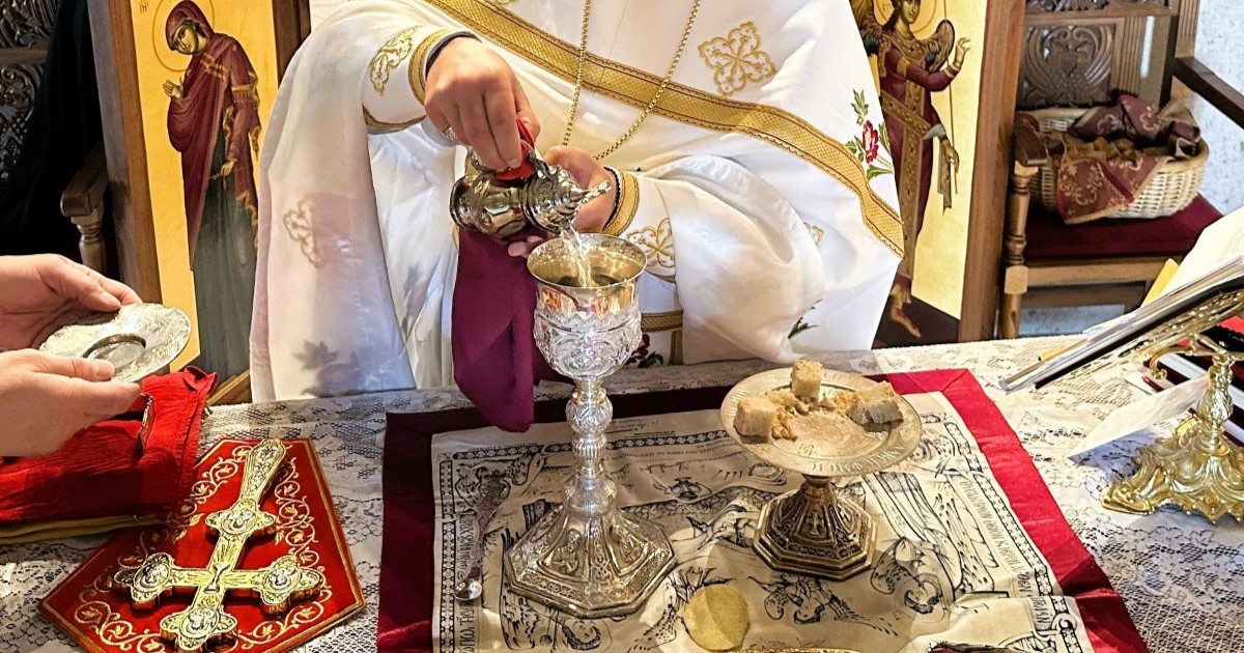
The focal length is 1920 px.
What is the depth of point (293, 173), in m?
1.825
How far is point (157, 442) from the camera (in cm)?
157.8
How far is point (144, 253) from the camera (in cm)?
247.4
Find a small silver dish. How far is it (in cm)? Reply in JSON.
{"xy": [125, 338], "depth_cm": 153.5}
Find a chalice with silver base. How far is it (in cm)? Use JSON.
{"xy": [589, 510], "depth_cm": 146.2}
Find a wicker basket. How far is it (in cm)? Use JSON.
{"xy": [1150, 197], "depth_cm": 285.4}
